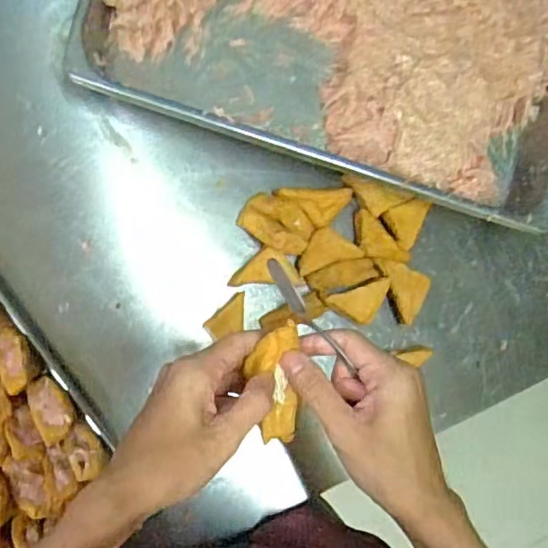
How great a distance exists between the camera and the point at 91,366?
590 millimetres

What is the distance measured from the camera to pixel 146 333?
0.609 metres

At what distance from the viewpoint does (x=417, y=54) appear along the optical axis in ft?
2.224

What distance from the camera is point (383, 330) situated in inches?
26.85

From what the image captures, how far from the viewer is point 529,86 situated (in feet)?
2.358

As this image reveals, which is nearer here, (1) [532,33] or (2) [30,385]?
(2) [30,385]

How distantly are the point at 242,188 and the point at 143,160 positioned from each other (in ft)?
0.377

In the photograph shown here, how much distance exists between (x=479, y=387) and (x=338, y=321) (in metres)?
0.196

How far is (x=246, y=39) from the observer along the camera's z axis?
68.6 centimetres

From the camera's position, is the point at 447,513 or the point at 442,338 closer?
the point at 447,513

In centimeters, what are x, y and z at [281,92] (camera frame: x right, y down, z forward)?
(0.7, -19.9, 68.3)

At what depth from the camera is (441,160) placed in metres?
0.654

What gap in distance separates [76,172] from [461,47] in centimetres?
45.7

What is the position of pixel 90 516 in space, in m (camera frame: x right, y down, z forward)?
(-0.111, 0.147, 0.317)

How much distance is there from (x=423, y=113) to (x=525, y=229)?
0.171 metres

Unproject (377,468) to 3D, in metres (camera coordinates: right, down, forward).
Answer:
(0.071, 0.134, 0.373)

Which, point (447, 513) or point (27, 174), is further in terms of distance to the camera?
point (27, 174)

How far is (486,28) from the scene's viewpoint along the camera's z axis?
71.0 cm

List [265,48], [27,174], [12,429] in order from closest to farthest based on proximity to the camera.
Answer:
[12,429], [27,174], [265,48]

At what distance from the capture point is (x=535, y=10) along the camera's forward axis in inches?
28.17

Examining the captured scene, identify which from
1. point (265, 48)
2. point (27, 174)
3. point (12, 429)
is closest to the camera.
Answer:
point (12, 429)

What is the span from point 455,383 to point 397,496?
1.140 feet

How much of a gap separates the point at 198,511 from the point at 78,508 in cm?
29.3
